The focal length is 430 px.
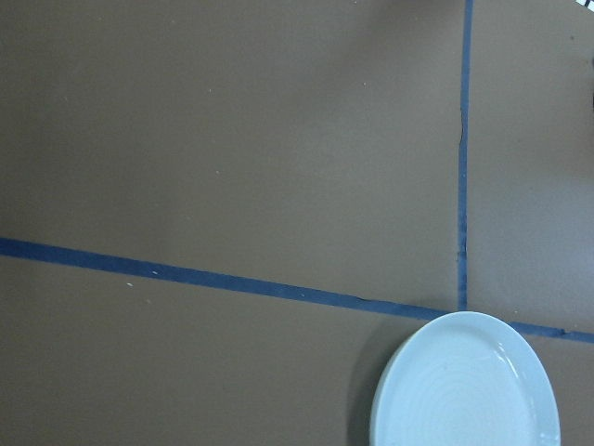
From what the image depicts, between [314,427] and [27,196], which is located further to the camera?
[314,427]

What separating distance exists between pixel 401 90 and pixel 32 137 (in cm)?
29.1

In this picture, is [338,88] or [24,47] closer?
[24,47]

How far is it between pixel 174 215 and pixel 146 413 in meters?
0.12

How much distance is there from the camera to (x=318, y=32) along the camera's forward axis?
0.36 metres

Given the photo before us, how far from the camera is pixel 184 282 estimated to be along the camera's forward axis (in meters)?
0.28

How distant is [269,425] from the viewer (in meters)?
0.29

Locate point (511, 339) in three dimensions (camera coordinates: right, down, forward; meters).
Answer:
(0.184, 0.098, 0.370)

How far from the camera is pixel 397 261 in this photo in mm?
354

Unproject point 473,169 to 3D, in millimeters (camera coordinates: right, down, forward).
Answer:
(166, -53, 406)

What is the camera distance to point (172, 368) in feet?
0.89

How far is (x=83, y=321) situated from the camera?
0.25 m

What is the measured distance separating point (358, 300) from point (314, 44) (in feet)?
0.69

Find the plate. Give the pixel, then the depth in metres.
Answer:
[470, 386], 0.356 metres

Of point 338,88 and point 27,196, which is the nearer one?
point 27,196

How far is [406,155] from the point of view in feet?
1.23

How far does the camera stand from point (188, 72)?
1.009 ft

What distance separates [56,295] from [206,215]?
10.2cm
